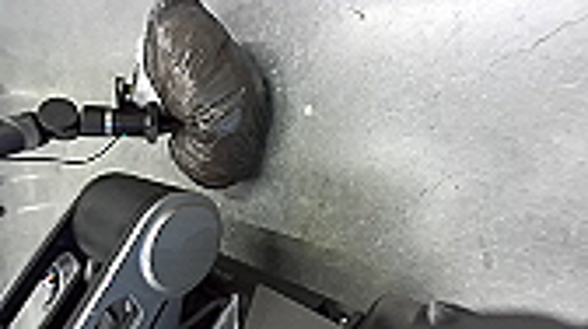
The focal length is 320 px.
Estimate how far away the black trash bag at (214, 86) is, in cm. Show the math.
Real size ≈ 16.7 cm
Edge pixels: (163, 103), (257, 73)
Apparent size = √((257 - 163)² + (103 - 73)²) = 99 px
Distance from the camera = focal length · real size / apparent size = 320 · 16.7 / 99 = 54.0 cm
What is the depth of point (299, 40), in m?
0.573
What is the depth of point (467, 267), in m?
0.434
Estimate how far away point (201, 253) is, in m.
0.386
